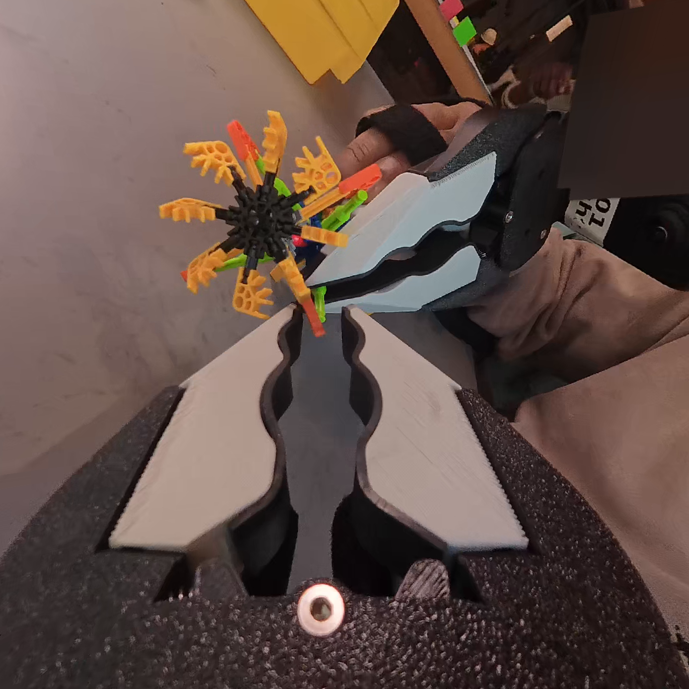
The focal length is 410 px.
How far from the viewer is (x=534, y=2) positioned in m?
4.505

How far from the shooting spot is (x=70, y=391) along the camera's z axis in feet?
0.408

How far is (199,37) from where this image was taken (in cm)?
27.2

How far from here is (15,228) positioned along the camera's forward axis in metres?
0.131

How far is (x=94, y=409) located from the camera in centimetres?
12.8

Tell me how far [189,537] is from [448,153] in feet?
0.540

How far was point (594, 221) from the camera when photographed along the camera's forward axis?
0.214 meters

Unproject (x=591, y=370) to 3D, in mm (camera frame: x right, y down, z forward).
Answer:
(243, 27, 412)

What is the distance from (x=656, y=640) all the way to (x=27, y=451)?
0.466 feet

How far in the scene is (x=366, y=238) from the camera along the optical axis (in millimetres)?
161

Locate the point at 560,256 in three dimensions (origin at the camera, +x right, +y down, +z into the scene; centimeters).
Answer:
(20.4, -8.2, 39.7)

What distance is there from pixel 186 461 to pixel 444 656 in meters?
0.052

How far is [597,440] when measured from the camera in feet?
1.066

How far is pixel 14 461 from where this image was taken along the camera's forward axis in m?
0.107

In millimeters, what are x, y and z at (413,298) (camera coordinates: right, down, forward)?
(32, -21, 194)
